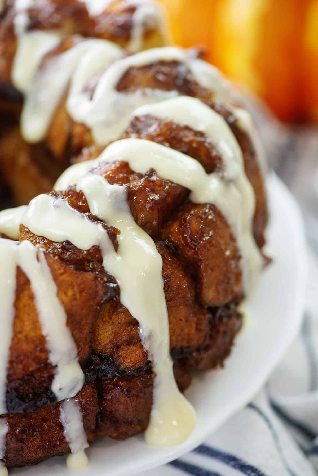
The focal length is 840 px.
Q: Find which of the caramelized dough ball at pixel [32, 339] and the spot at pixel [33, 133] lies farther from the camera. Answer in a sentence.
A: As for the caramelized dough ball at pixel [32, 339] and the spot at pixel [33, 133], the farther away is the spot at pixel [33, 133].
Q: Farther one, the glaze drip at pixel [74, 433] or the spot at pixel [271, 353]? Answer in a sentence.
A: Of the glaze drip at pixel [74, 433] and the spot at pixel [271, 353], the camera is farther from the spot at pixel [271, 353].
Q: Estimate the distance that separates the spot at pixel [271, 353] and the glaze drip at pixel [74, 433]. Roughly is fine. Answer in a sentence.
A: The spot at pixel [271, 353] and the glaze drip at pixel [74, 433] sit about 84mm from each other.
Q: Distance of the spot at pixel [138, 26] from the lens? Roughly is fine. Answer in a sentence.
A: In this image, the depth of the spot at pixel [138, 26] is roughly 375mm.
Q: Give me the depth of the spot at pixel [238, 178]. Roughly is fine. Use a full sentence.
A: The camera's distance to the spot at pixel [238, 178] comes out to 297mm.
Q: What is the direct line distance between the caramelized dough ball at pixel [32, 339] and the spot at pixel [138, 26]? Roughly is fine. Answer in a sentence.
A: The caramelized dough ball at pixel [32, 339] and the spot at pixel [138, 26] sit about 183mm from each other.
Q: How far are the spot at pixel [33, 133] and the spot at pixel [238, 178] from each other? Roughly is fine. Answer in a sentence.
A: The Euclidean distance from the spot at pixel [33, 133] to the spot at pixel [238, 178] measures 105mm.
